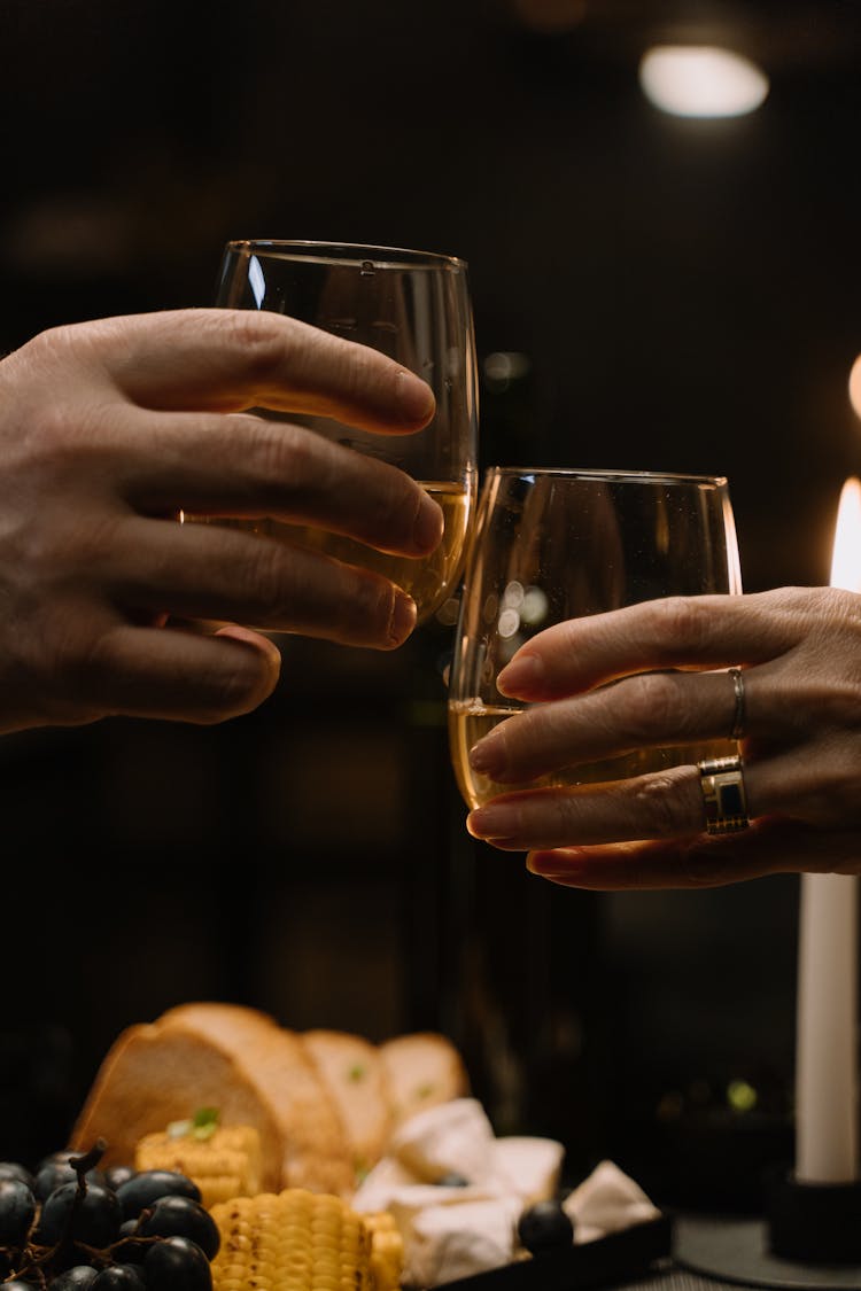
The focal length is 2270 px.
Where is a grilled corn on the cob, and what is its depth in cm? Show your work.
Pixel: (207, 1159)
Edge pixels: (136, 1148), (260, 1167)
Span in pixels = sqrt((260 - 136)**2 + (1167 - 1148)**2) = 125 px
True span ~ 4.7 cm
Depth = focal length * true span / span in pixels = 2270 * 4.7 / 125 = 85.4 cm
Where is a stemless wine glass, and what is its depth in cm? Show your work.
Pixel: (410, 336)
Edge pixels: (334, 243), (450, 595)
Span in pixels = sqrt((450 - 334)**2 + (595 - 243)**2) = 371 px
True span ~ 10.7 cm
Depth = focal length * true span / span in pixels = 2270 * 10.7 / 371 = 65.5 cm
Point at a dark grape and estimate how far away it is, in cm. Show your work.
Pixel: (79, 1216)
Edge pixels: (39, 1220), (119, 1211)
Span in pixels = sqrt((119 - 39)**2 + (1220 - 1211)**2) = 81 px
True span ~ 2.6 cm
Depth = focal length * true span / span in pixels = 2270 * 2.6 / 81 = 72.9 cm
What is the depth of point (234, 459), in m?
0.599
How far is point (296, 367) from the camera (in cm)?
60.7
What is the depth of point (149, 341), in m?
0.605
